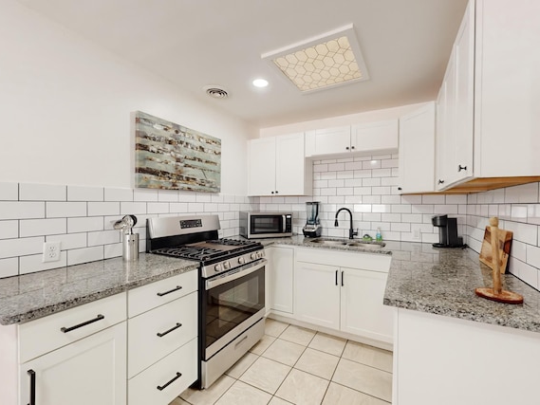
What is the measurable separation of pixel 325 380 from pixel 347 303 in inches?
26.6

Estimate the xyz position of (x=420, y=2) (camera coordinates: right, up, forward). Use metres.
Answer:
(0.78, 1.04, 1.35)

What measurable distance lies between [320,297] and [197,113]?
215cm

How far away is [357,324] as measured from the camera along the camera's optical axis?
2.31 m

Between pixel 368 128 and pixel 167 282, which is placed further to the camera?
pixel 368 128

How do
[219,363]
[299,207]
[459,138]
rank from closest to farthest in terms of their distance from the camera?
1. [459,138]
2. [219,363]
3. [299,207]

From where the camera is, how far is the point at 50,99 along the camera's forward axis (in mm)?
1500

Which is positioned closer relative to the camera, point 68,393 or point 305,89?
point 68,393

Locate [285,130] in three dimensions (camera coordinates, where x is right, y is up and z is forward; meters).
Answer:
(0.20, 0.95, 3.42)

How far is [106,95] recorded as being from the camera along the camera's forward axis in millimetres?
1778

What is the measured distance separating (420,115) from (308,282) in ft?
5.95

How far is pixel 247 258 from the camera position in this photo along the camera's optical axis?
2126 mm

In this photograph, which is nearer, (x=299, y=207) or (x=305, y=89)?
(x=305, y=89)

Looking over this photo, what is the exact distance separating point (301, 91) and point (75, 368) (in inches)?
95.0

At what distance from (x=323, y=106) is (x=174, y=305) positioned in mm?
2316

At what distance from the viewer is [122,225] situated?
1738 mm

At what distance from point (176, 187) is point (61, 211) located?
2.84ft

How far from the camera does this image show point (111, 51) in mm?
1797

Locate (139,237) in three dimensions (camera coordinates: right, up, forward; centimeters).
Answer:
(-93, -25, 182)

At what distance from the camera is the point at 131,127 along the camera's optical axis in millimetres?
1940

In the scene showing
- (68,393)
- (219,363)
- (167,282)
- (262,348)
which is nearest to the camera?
(68,393)

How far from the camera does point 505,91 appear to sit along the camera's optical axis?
96 cm

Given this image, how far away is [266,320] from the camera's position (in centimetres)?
280
